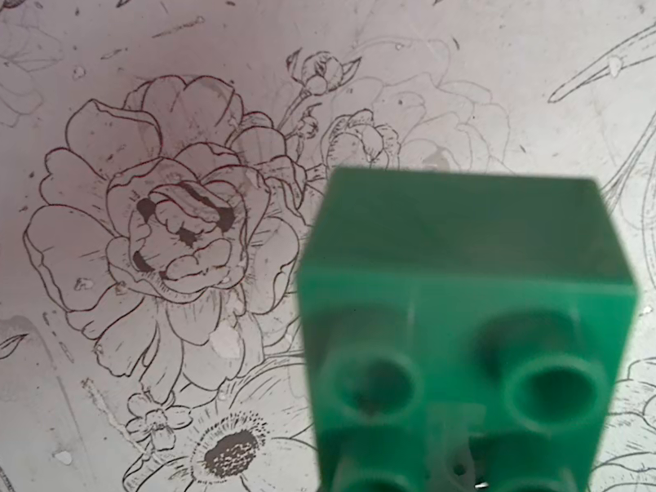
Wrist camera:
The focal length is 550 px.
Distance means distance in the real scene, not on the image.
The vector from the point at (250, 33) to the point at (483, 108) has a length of 8.3 centimeters.
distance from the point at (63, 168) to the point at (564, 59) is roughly 18.0 centimeters
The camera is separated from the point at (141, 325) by 22.8 centimeters.
